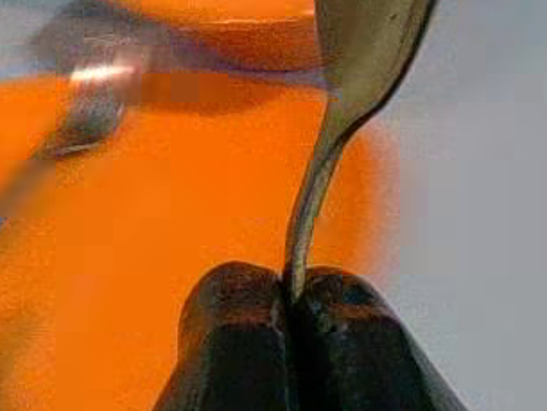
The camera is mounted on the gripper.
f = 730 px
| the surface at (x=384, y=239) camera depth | 26 centimeters |
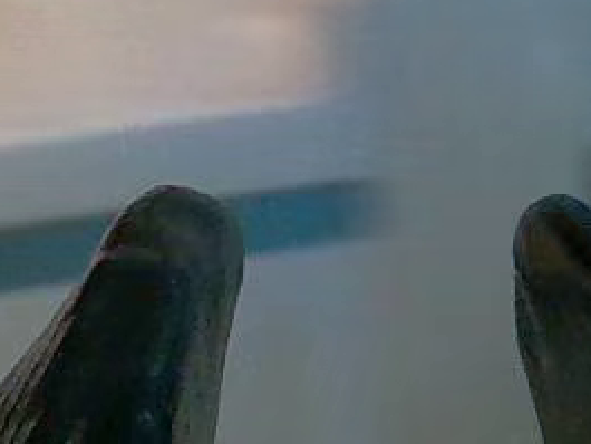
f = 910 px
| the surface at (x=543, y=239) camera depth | 9 centimeters |
